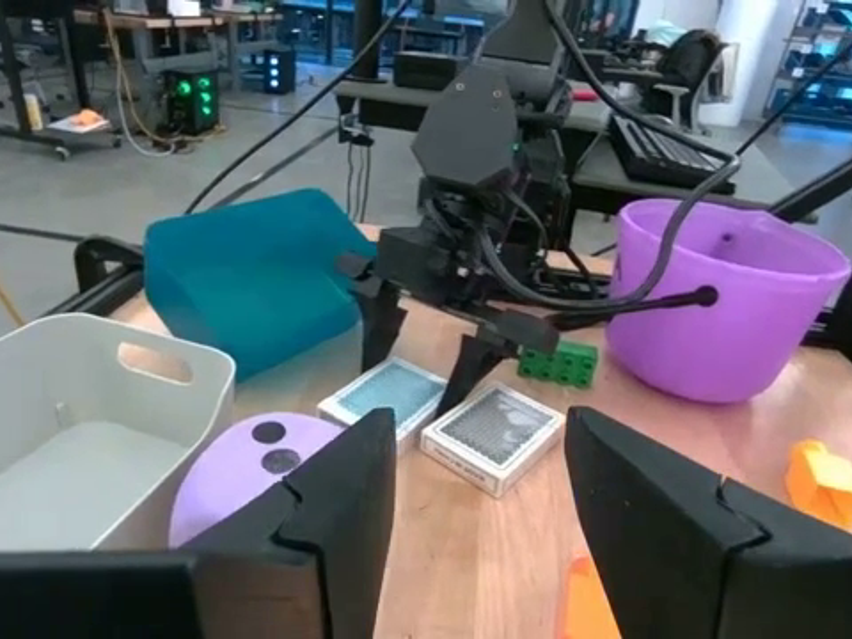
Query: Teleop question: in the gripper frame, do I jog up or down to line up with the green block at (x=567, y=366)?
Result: Move down.
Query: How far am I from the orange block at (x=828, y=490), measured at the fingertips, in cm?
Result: I'd put it at 36.8cm.
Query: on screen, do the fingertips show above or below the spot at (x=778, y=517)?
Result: In the image, the fingertips are above the spot at (x=778, y=517).
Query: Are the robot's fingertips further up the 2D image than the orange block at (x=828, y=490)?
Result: Yes.
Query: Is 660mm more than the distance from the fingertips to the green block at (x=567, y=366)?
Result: Yes
